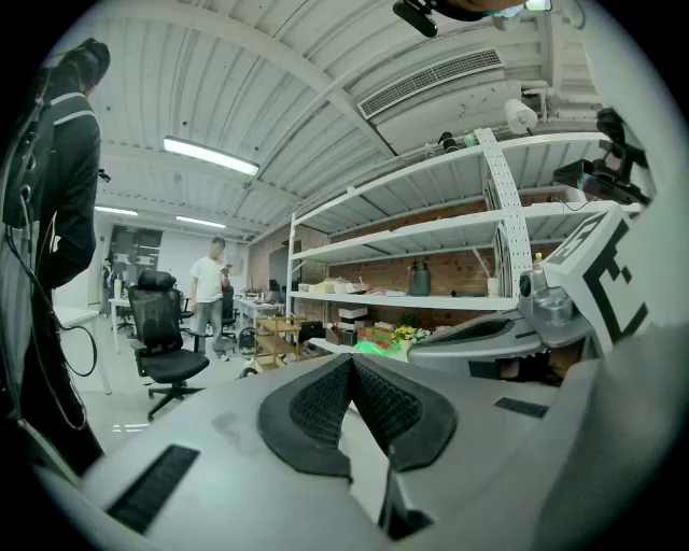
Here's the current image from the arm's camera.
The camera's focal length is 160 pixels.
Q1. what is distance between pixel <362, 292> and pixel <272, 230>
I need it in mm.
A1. 3453

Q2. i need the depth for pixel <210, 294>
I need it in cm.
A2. 178.2

